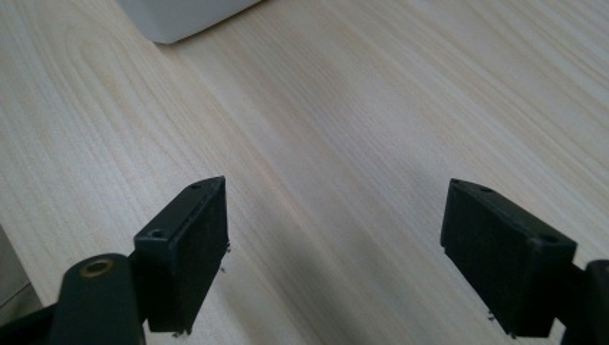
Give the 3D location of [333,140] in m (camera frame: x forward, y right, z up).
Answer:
(0.152, 0.014, 0.015)

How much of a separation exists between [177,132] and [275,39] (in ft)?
0.235

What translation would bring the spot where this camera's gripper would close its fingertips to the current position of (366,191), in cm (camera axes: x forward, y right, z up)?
(3.2, 2.0, -0.3)

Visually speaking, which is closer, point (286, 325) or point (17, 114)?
point (286, 325)

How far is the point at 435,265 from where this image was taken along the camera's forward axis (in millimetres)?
135

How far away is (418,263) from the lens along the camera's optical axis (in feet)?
0.443

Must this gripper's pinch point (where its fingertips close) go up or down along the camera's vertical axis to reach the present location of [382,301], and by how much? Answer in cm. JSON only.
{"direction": "down", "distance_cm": 4.7}

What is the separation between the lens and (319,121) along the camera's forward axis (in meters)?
0.154

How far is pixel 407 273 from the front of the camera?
0.134 meters

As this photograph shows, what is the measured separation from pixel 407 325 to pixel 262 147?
100mm

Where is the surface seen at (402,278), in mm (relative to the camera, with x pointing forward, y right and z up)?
(133, 42, -45)

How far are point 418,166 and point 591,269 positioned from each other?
3.51 inches

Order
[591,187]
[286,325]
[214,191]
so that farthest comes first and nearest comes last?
1. [591,187]
2. [286,325]
3. [214,191]

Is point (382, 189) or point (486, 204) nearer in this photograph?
point (486, 204)

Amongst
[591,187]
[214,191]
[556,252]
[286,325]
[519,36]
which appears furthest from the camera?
[519,36]

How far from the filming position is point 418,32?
0.172m

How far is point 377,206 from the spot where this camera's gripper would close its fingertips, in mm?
40

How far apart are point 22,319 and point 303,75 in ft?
0.460

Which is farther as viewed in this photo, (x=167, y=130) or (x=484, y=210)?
(x=167, y=130)

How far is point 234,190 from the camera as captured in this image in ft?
0.469

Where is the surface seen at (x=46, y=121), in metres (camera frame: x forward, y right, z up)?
(0.150, -0.125, 0.025)

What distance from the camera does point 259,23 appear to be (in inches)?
6.72

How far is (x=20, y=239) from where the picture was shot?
0.439 ft

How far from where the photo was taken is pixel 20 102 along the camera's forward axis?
0.153 m

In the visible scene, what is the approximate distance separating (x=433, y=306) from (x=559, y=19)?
17.6cm

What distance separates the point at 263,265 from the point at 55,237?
0.091 m

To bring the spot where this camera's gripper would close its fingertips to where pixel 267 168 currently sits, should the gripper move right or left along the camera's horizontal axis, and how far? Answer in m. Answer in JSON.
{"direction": "left", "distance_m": 0.026}
